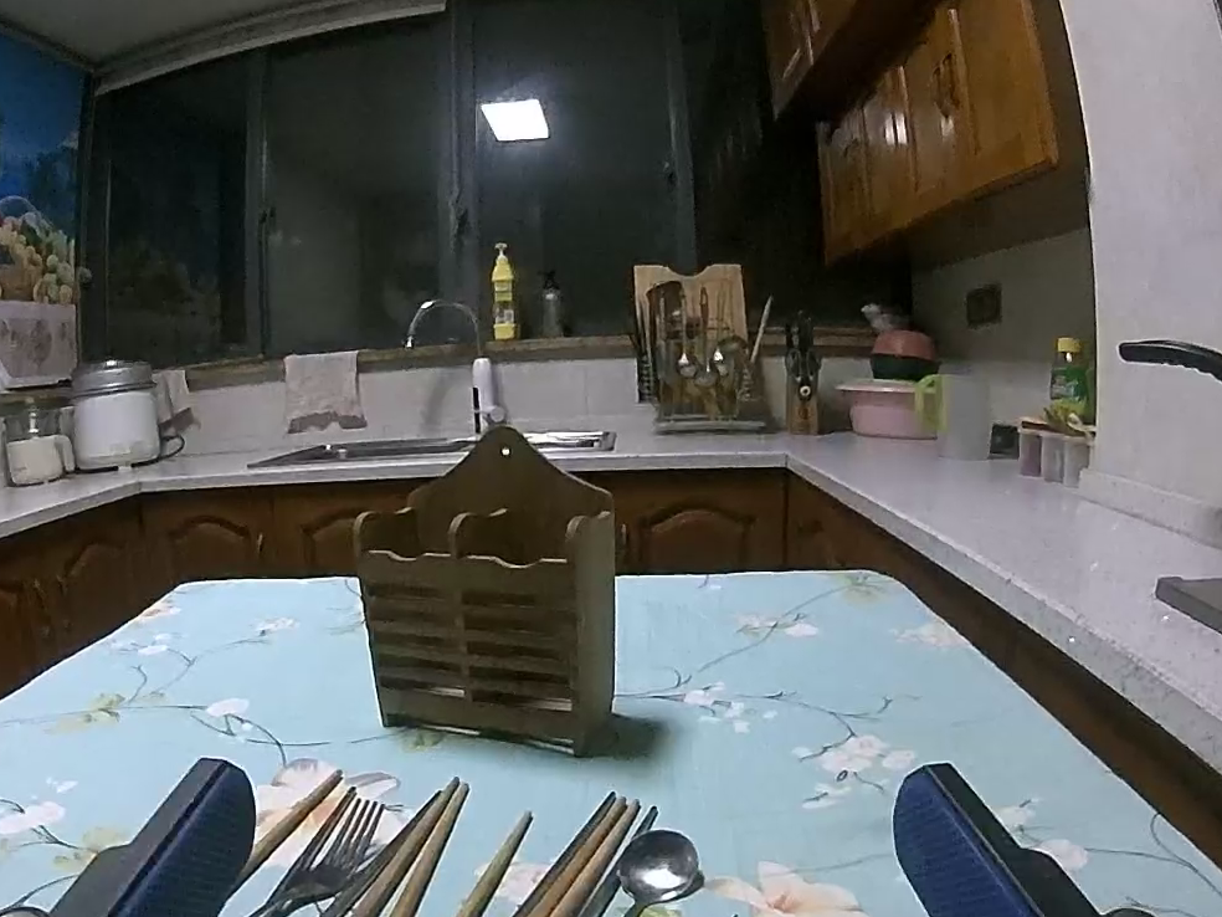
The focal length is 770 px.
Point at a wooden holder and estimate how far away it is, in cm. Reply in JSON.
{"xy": [488, 613], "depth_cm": 43.7}
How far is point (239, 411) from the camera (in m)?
2.073
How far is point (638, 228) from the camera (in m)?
2.032
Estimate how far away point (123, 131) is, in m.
2.063
